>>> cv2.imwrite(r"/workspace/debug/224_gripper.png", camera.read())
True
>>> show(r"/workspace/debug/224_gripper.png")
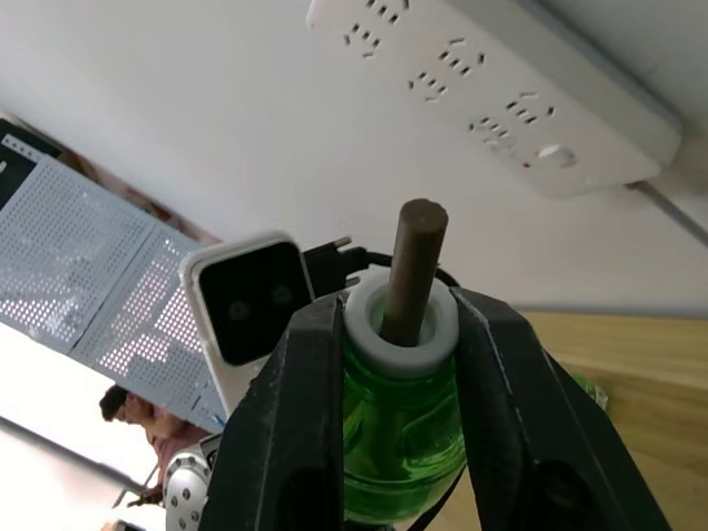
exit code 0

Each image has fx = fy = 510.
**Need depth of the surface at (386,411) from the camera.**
Roughly 92 mm.

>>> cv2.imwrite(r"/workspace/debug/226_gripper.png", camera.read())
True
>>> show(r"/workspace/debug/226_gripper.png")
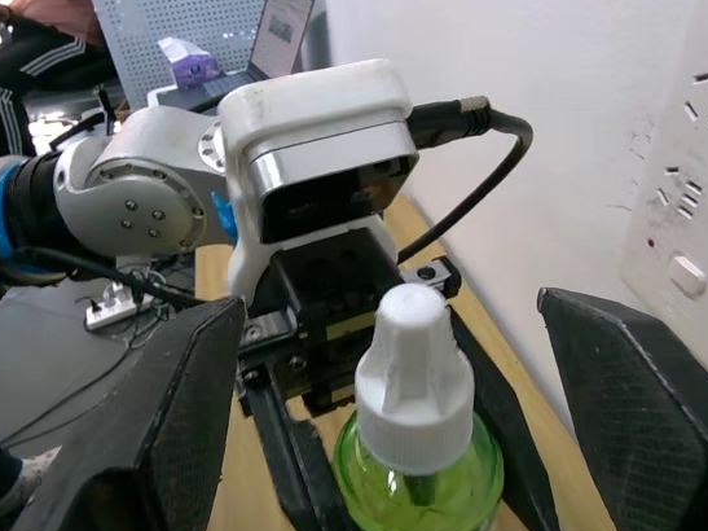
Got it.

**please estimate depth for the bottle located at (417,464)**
Roughly 112 mm.

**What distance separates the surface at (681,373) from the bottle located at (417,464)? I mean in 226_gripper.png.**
Roughly 61 mm.

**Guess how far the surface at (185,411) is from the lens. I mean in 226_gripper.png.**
Roughly 69 mm.

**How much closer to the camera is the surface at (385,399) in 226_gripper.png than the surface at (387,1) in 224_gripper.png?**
111 mm.

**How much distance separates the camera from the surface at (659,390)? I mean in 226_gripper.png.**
Roughly 66 mm.

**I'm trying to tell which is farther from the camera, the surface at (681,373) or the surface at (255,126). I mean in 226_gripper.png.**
The surface at (255,126).

